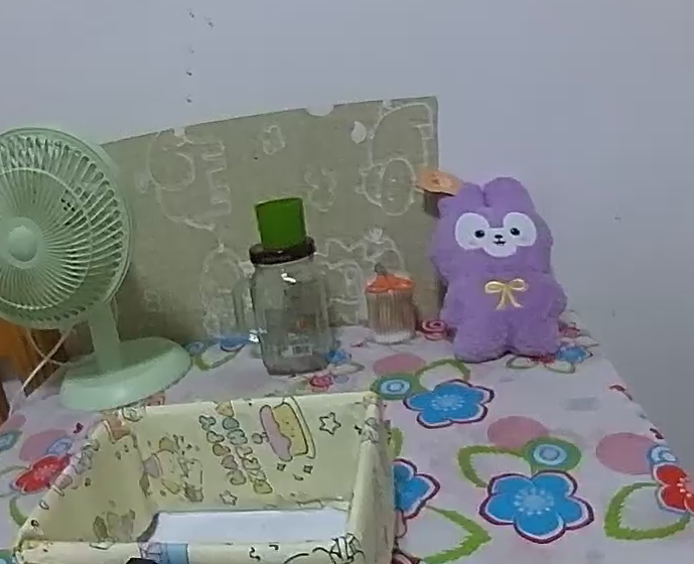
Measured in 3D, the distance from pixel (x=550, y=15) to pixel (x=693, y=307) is 44 cm.
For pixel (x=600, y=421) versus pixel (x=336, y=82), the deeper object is pixel (x=336, y=82).
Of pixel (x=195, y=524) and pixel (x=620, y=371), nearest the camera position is pixel (x=195, y=524).
